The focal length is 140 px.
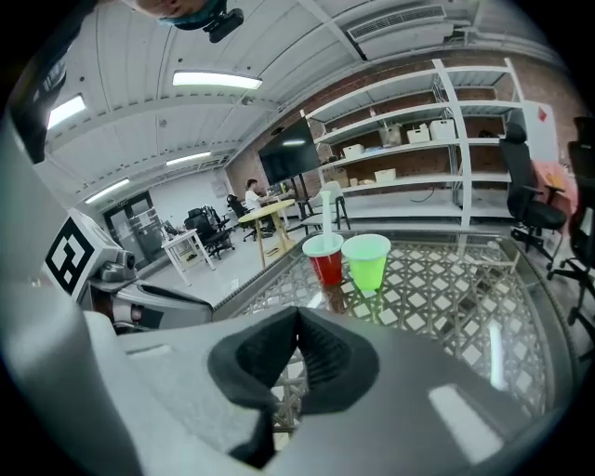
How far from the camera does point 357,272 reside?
20.2 cm

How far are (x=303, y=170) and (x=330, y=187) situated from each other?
0.591 meters

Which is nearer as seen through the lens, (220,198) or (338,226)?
(338,226)

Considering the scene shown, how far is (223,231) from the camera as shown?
2.814m

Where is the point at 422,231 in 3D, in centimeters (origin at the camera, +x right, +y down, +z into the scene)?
(32.4, -1.9, 29.7)

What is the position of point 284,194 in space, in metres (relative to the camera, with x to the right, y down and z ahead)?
(-0.325, -0.971, 3.051)

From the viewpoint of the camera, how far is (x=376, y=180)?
1.653 metres

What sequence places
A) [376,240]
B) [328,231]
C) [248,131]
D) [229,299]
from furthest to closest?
[248,131] → [229,299] → [328,231] → [376,240]

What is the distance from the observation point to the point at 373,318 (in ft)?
0.588

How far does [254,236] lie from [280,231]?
78.92 inches

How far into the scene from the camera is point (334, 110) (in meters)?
1.650

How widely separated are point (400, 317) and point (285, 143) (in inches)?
90.14

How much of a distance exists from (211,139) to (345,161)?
3.538 metres

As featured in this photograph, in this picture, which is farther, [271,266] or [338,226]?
[338,226]

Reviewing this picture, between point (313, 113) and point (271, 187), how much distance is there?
2398mm

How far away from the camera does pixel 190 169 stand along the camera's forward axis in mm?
3928

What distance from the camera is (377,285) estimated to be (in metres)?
0.210

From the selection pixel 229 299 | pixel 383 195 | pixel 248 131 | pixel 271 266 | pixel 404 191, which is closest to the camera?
pixel 229 299

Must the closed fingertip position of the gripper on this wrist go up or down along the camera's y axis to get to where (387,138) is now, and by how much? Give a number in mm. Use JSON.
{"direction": "up", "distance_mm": 1248}

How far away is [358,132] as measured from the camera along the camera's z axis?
177.3cm

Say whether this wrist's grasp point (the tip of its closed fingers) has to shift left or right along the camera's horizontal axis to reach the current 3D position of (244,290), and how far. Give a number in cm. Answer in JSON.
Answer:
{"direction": "left", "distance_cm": 12.7}

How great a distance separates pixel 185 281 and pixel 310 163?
2.611 m

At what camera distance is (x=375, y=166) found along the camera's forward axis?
6.614ft

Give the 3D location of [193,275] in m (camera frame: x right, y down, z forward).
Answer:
(-1.955, 0.701, 2.223)

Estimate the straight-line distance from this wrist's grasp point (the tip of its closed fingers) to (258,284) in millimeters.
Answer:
271

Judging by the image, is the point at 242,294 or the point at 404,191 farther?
the point at 404,191

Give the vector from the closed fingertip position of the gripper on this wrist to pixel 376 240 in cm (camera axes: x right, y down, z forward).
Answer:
(13.5, -4.9, 10.8)
